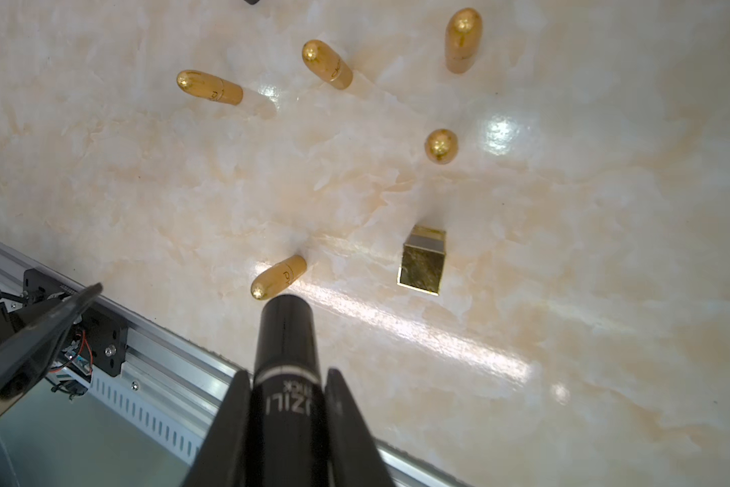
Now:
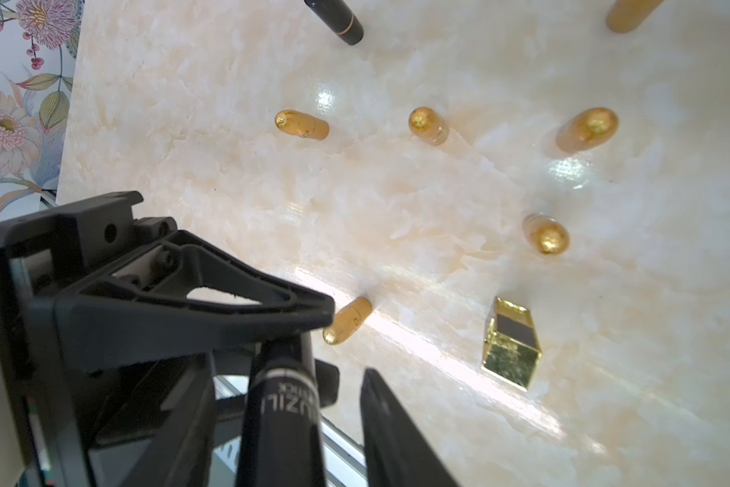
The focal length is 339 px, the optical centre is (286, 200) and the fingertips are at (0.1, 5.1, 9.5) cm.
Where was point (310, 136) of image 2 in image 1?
[222, 99]
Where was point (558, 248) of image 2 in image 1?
[447, 150]
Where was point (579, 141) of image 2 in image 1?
[456, 49]
